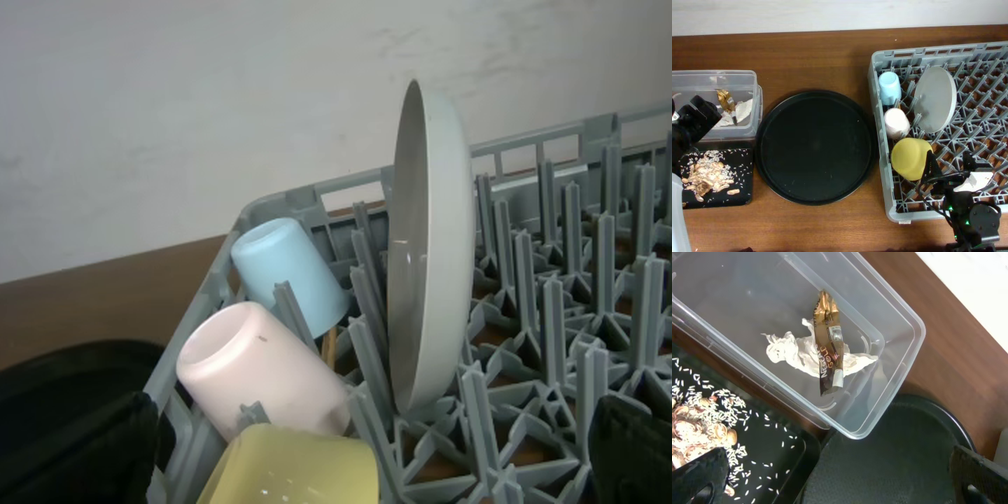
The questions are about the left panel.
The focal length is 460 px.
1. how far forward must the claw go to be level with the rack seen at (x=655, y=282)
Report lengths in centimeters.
I'd say 14.5 cm.
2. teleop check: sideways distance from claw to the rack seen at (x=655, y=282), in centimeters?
15.4 cm right, roughly.
